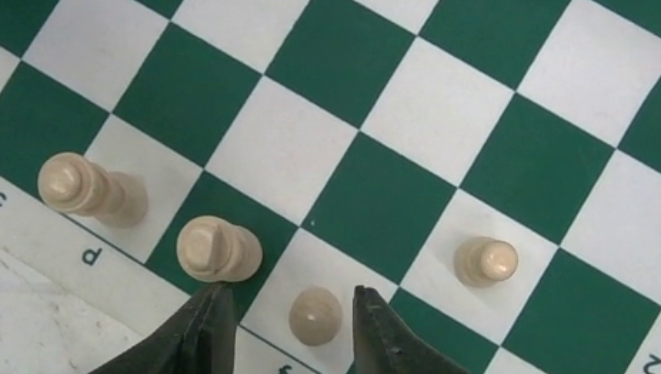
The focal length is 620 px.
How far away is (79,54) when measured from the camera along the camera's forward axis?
0.209 meters

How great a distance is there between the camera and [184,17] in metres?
0.210

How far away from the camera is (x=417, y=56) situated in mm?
207

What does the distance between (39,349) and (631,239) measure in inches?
7.68

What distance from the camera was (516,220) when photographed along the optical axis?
7.87 inches

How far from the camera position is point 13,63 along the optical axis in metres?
0.209

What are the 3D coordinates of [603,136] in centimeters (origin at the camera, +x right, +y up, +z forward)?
(8.8, 1.6, 20.3)

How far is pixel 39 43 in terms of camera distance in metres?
0.210

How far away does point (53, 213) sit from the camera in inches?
7.97

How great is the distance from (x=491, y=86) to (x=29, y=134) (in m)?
0.154

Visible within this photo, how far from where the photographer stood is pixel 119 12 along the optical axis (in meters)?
0.211

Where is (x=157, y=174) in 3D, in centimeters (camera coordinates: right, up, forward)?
(-5.7, 0.4, 20.3)

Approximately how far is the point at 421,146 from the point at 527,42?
4.9 centimetres

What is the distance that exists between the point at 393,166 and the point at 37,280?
12.3 cm

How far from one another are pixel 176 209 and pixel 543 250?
0.391ft

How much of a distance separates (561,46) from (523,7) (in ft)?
0.059

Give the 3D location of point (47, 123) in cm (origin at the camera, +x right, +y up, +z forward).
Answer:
(-9.5, 2.1, 20.6)

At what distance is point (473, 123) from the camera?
0.204 m
